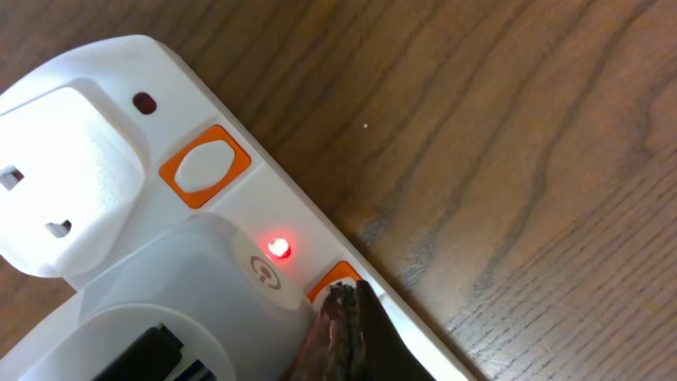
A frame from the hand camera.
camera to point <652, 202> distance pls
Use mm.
Approx. 120 mm.
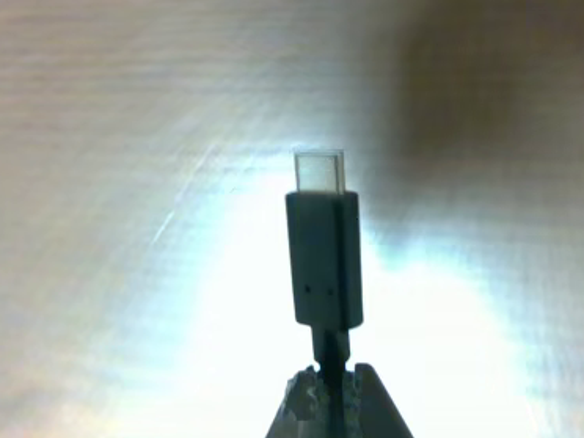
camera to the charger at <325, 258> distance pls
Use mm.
Approx. 90 mm.
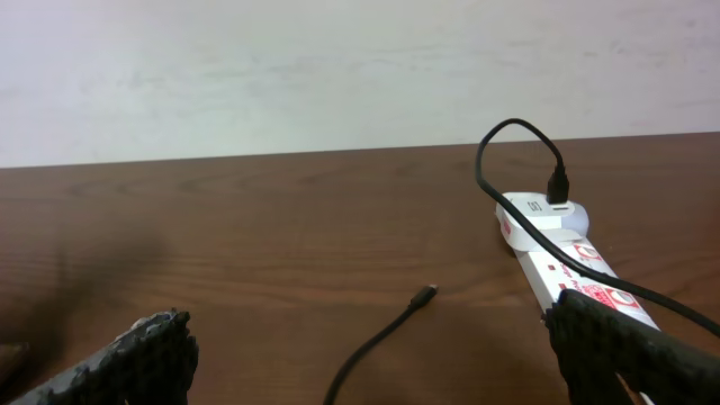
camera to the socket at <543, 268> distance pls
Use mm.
Approx. 301 mm.
